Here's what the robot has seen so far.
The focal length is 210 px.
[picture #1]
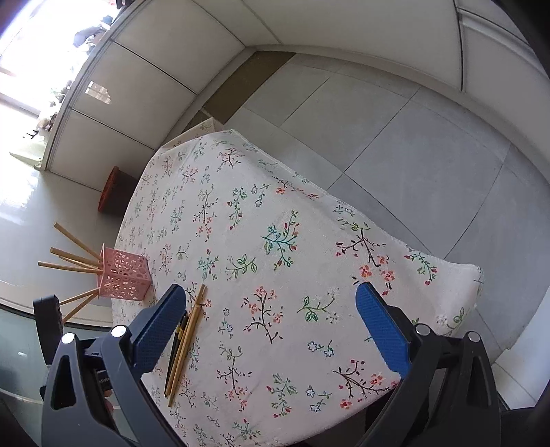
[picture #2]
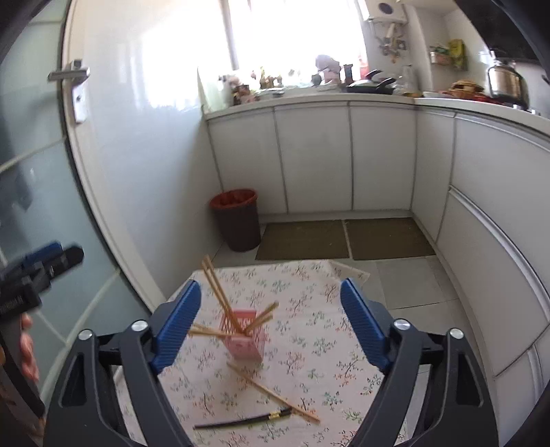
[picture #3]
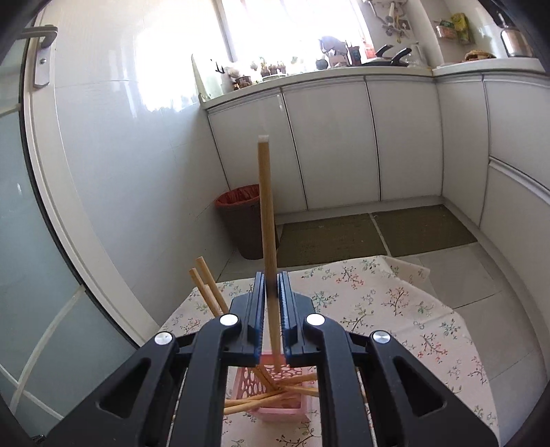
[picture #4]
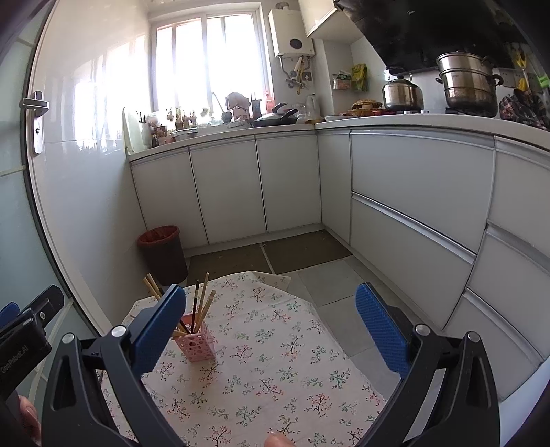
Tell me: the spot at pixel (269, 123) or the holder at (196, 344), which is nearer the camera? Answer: The holder at (196, 344).
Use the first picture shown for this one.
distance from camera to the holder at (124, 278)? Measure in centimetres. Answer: 30.5 cm.
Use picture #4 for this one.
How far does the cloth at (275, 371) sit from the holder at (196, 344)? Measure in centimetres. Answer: 18.3 cm.
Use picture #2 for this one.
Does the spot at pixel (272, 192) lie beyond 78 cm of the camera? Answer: Yes.
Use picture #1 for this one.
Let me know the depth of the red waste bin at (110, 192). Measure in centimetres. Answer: 80.4 cm.
